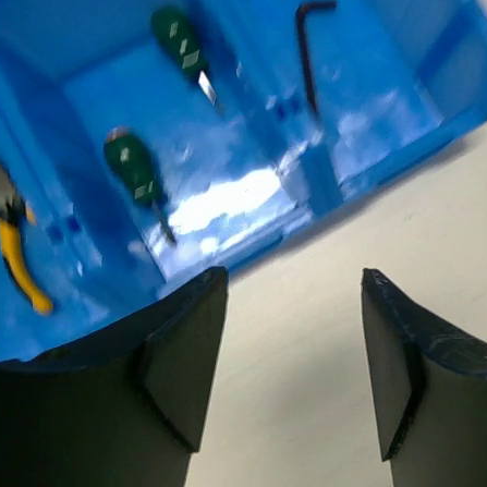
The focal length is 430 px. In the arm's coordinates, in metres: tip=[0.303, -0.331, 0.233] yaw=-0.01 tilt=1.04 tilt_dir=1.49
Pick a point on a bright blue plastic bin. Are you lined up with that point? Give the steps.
Bright blue plastic bin: pixel (68, 67)
Where the gripper would land if lowered vertically: (273, 288)
Gap right in the picture ≈ -0.170 m
Gap up in the picture ≈ 0.176 m
Picture right, in the arm's axes = (cos(yaw), sin(yaw)) = (cos(-0.01), sin(-0.01)) = (1.000, -0.010)
Picture up, in the arm's axes = (-sin(yaw), cos(yaw)) = (0.010, 1.000)
Move = gap right * picture right + gap up * picture up = -0.170 * (1.000, -0.010) + 0.176 * (0.010, 1.000) = (-0.168, 0.178) m
Goal = tip + move = (0.303, -0.331) + (-0.168, 0.178) = (0.135, -0.153) m
Length of the move = sqrt((-0.168)^2 + 0.178^2) = 0.245 m
Lined up (within 0.02 m)? 0.245 >= 0.02, so no
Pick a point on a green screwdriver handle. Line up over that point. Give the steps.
Green screwdriver handle: pixel (174, 32)
Where the gripper would land if lowered vertically: (273, 288)
Gap right in the picture ≈ -0.082 m
Gap up in the picture ≈ 0.199 m
Picture right, in the arm's axes = (cos(yaw), sin(yaw)) = (cos(-0.01), sin(-0.01)) = (1.000, -0.010)
Picture up, in the arm's axes = (-sin(yaw), cos(yaw)) = (0.010, 1.000)
Move = gap right * picture right + gap up * picture up = -0.082 * (1.000, -0.010) + 0.199 * (0.010, 1.000) = (-0.080, 0.200) m
Goal = tip + move = (0.303, -0.331) + (-0.080, 0.200) = (0.223, -0.131) m
Length of the move = sqrt((-0.080)^2 + 0.200^2) = 0.215 m
Already lined up (within 0.02 m)? 0.215 >= 0.02, so no
